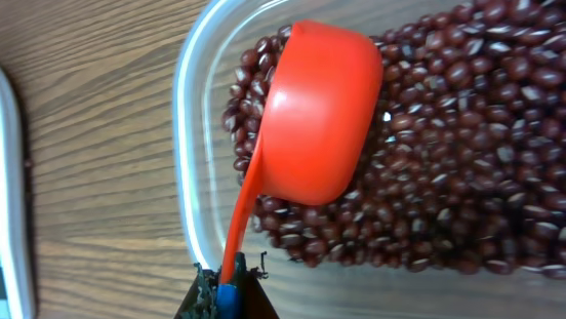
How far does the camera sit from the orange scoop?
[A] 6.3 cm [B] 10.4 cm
[B] 10.4 cm
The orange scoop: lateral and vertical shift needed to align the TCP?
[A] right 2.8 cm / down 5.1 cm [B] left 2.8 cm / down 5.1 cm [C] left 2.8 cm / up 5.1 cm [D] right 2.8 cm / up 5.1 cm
[D] right 2.8 cm / up 5.1 cm
